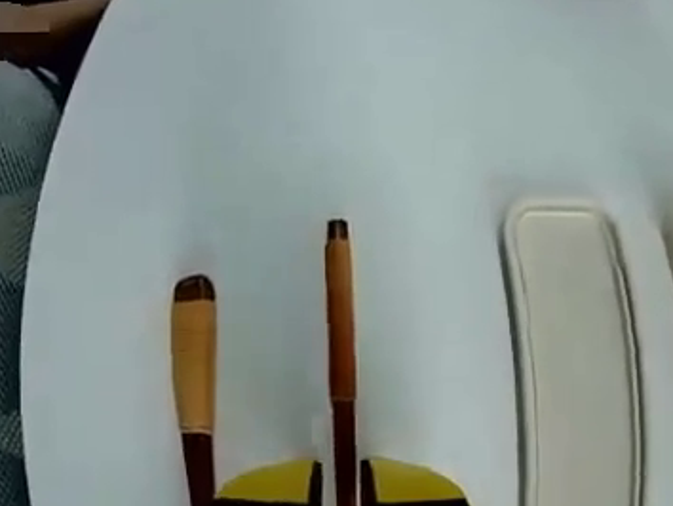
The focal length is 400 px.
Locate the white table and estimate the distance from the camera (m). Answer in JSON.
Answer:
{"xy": [331, 65], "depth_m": 0.182}

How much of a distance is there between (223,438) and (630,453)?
15.5 cm

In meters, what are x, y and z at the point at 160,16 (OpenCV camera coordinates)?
(-0.114, -0.159, 0.214)

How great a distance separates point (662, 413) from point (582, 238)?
0.273 feet

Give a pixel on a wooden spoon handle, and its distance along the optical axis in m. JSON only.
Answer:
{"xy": [194, 379], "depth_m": 0.125}

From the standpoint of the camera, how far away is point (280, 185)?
158 millimetres

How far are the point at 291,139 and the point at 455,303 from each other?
94 mm

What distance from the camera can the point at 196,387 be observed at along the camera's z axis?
4.90 inches

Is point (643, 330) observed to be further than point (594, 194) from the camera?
No

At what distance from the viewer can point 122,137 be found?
17.4 cm

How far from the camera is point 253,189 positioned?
0.518 ft

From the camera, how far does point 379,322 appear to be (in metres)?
0.136

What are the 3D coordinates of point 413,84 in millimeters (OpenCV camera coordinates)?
(36, -80, 176)

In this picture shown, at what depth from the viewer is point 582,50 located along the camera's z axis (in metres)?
0.188

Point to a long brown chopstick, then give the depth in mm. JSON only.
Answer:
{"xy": [337, 333], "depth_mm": 133}

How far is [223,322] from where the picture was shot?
13.8 cm

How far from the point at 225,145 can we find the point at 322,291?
7.9cm

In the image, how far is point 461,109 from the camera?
0.169 m

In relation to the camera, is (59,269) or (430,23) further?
(430,23)
